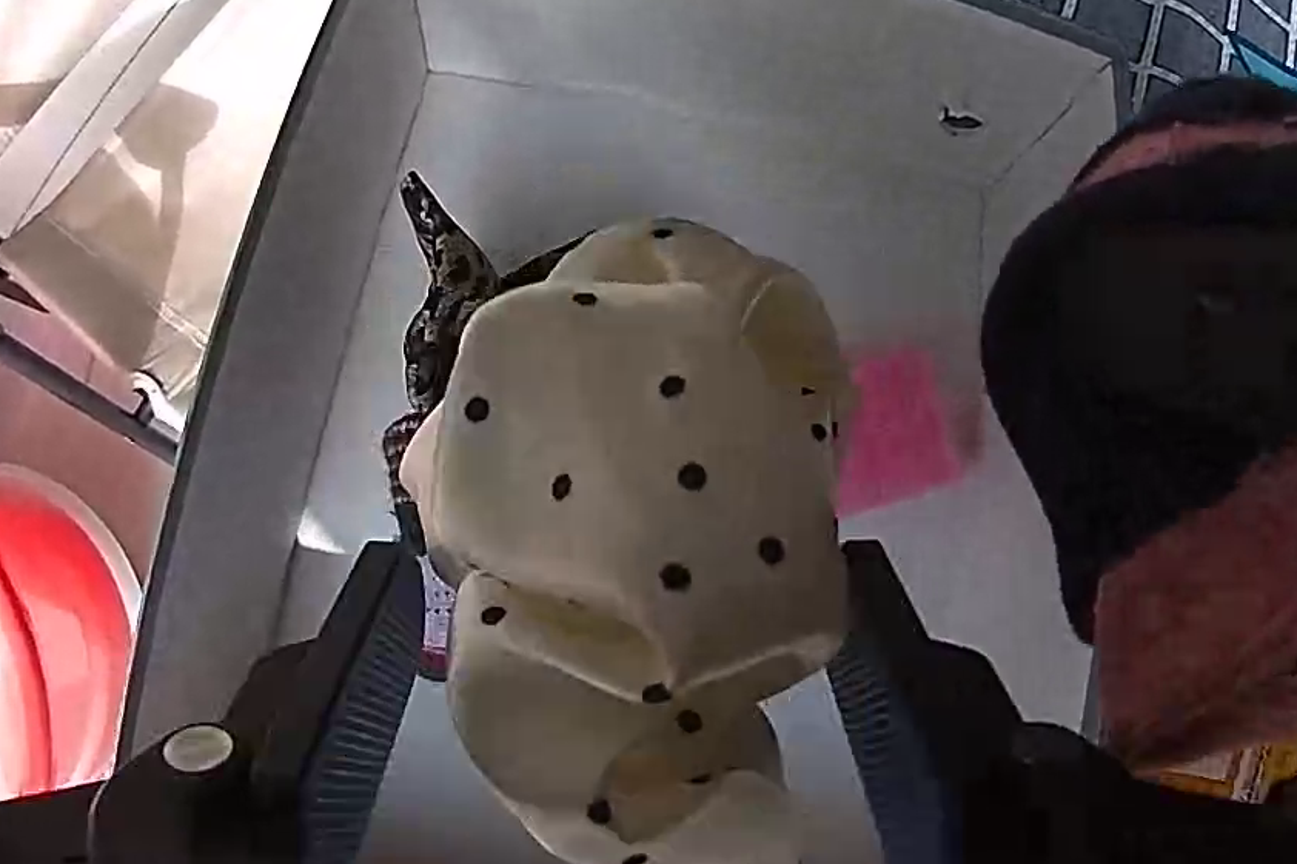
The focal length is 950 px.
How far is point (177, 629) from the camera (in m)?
0.179
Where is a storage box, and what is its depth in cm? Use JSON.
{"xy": [578, 65], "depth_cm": 29.8}
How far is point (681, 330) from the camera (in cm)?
11.3
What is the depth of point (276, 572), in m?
0.250
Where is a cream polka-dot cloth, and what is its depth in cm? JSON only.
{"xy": [621, 482], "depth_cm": 10.7}
